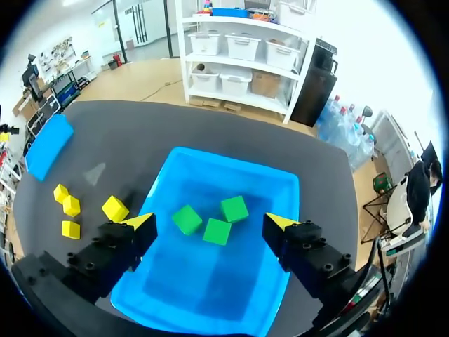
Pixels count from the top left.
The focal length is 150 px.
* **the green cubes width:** 1.3 inches
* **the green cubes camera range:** 6.9 inches
